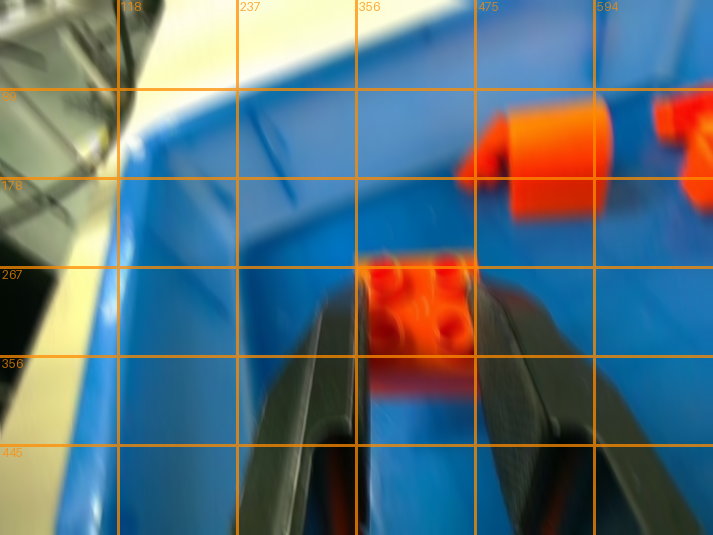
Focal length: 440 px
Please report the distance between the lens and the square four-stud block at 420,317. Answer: 10.3 centimetres
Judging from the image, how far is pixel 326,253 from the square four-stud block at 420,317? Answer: 9.2 centimetres
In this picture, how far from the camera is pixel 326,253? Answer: 18.9 centimetres
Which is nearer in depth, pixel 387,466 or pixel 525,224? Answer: Pixel 387,466
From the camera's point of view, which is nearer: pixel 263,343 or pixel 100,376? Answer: Pixel 100,376
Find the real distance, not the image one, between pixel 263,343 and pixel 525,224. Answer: 11.1 centimetres
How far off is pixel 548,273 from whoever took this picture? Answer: 15.7 centimetres
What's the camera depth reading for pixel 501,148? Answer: 18.3 centimetres
